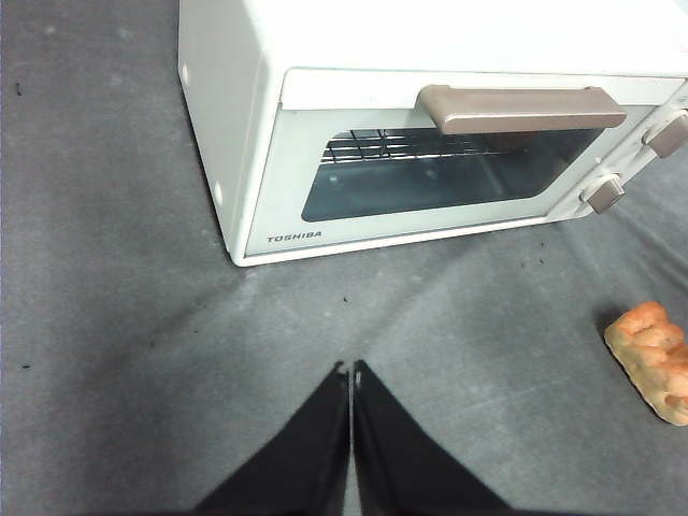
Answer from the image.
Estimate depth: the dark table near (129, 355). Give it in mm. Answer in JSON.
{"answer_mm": 321}

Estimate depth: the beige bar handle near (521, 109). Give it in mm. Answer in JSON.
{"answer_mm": 267}

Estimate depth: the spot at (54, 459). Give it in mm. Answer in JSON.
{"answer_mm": 278}

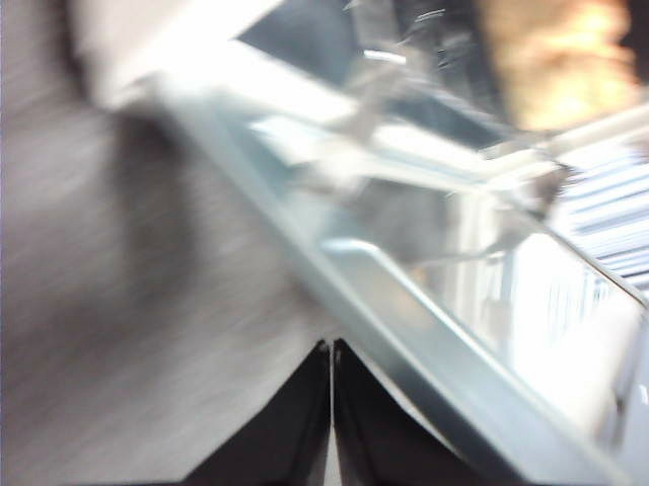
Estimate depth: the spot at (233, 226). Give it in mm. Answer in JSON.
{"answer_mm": 206}

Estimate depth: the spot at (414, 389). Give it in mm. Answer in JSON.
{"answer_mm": 167}

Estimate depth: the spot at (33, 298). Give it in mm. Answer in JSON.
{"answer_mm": 135}

